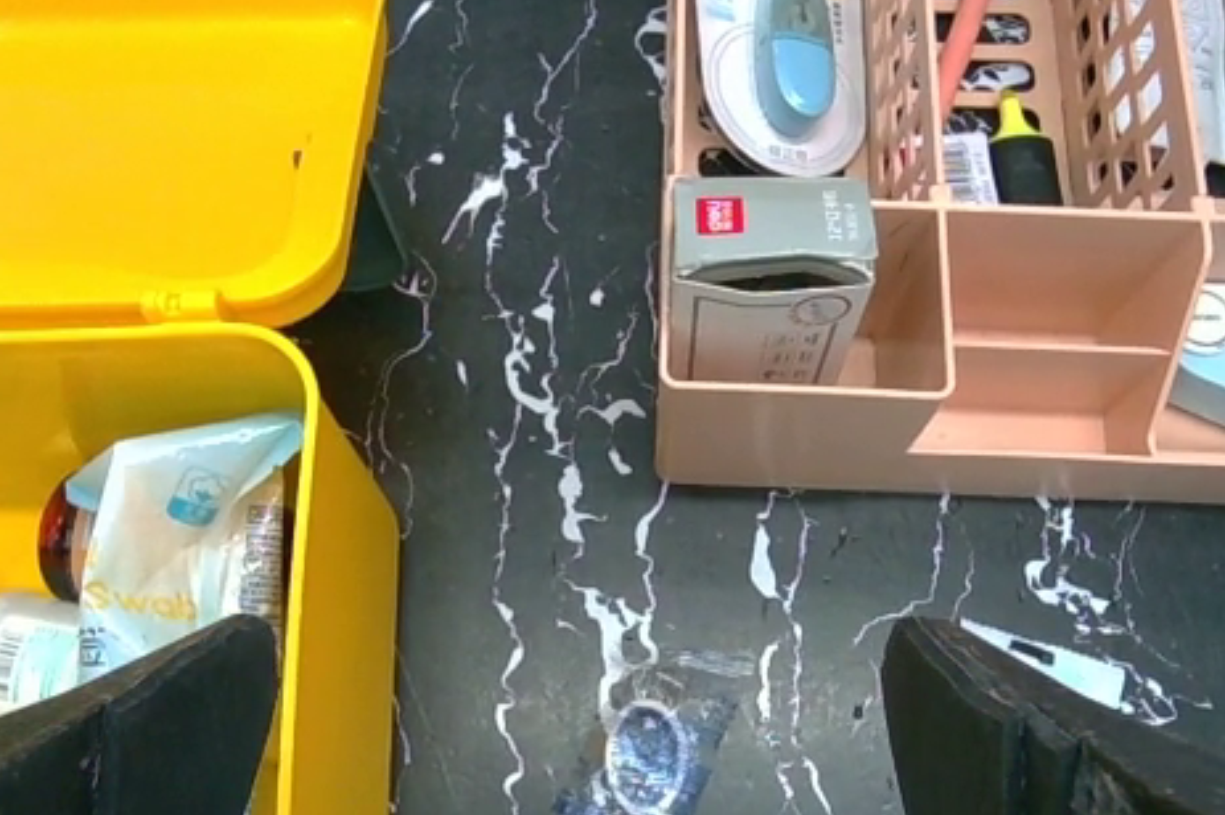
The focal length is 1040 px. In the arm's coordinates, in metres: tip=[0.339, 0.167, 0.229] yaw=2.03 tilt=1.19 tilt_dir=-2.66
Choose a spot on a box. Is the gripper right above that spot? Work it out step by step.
Box: at (776, 255)
Where the gripper would land: (627, 759)
Offset right in the picture ≈ 0.043 m
Offset up in the picture ≈ 0.119 m
Picture right, in the arm's axes = (cos(yaw), sin(yaw)) = (cos(2.03), sin(2.03)) = (-0.443, 0.896)
Picture up, in the arm's axes = (-sin(yaw), cos(yaw)) = (-0.896, -0.443)
Move = offset right · picture right + offset up · picture up = 0.043 · (-0.443, 0.896) + 0.119 · (-0.896, -0.443) = (-0.126, -0.014) m
New position = tip + move = (0.339, 0.167) + (-0.126, -0.014) = (0.213, 0.153) m
Distance to move = √((-0.126)² + (-0.014)²) = 0.127 m
Lined up (within 0.02 m)? 0.127 ≥ 0.02, so no
